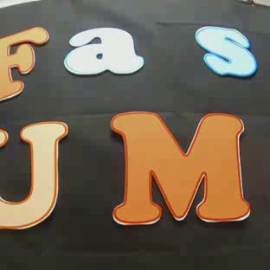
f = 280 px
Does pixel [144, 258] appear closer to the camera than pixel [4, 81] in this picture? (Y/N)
Y
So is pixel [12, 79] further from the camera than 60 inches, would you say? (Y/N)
N
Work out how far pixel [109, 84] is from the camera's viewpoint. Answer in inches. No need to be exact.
32 inches
